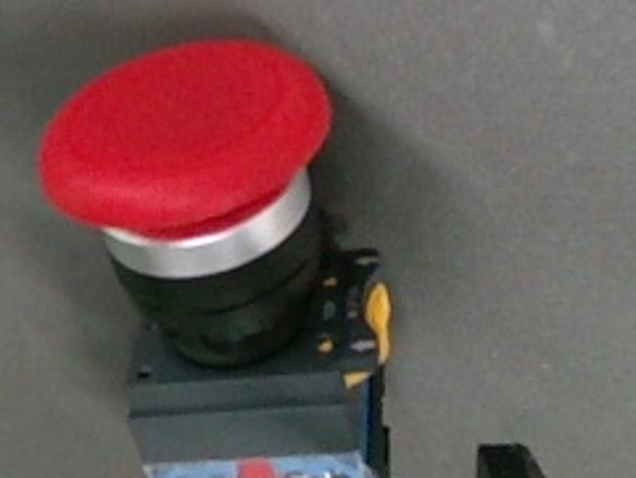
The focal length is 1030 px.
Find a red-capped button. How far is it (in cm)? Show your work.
Location: (191, 136)
Opposite edges: (43, 187), (326, 93)
Apparent size = sqrt((326 - 43)^2 + (187 - 93)^2) = 298 px
True size: about 3.8 cm
Depth = focal length * true size / apparent size = 1030 * 3.8 / 298 = 13.1 cm
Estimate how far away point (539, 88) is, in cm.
14.3
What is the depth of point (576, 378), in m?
0.167
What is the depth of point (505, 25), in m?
0.139
